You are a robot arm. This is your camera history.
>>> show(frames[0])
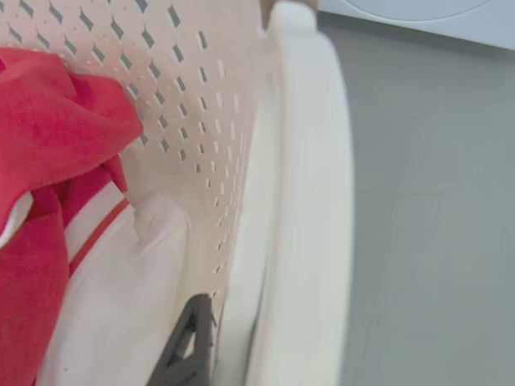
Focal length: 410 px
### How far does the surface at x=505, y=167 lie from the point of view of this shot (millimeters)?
Somewhere near 224 millimeters.

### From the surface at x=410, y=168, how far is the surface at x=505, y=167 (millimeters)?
About 50 millimeters apart.

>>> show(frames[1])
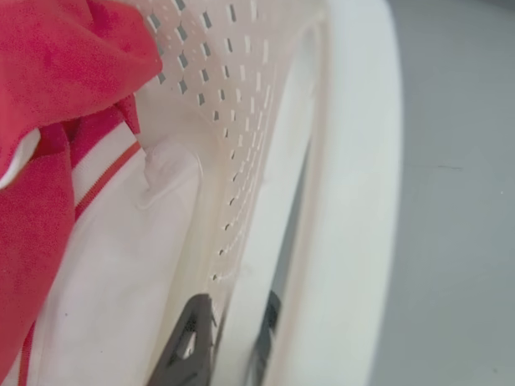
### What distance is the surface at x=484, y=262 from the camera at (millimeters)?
I'd estimate 205 millimeters.

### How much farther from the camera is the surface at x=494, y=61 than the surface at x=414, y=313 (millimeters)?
About 30 millimeters further away.

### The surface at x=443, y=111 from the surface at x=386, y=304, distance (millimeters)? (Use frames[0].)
Close to 107 millimeters.

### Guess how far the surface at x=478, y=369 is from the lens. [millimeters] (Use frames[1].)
I'd estimate 195 millimeters.

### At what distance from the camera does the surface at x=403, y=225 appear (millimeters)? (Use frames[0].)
Roughly 214 millimeters.

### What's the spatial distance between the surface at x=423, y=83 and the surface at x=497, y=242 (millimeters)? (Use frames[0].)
~92 millimeters

